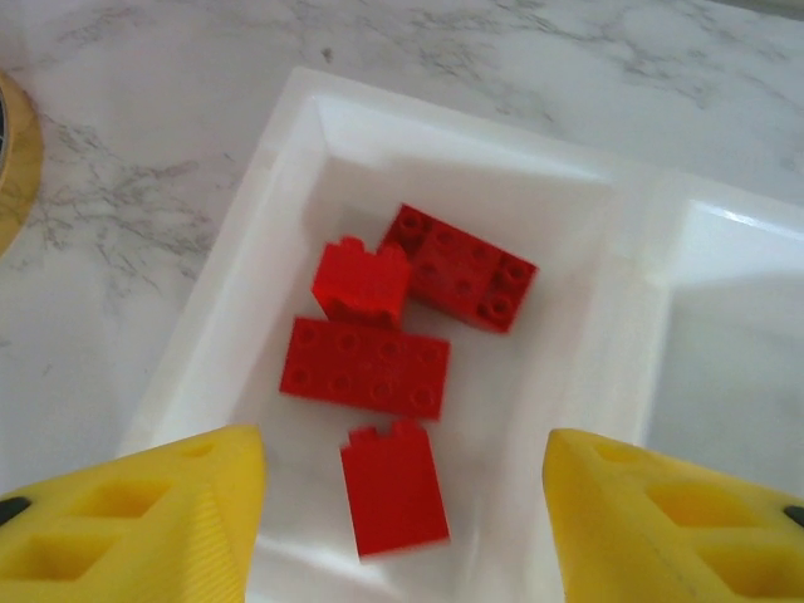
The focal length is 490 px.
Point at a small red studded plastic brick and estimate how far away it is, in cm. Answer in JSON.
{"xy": [349, 364], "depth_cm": 19.1}
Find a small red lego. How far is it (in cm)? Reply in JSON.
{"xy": [358, 285], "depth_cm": 17.2}
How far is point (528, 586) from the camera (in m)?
0.13
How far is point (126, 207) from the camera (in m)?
0.23
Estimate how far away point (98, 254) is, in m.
0.23
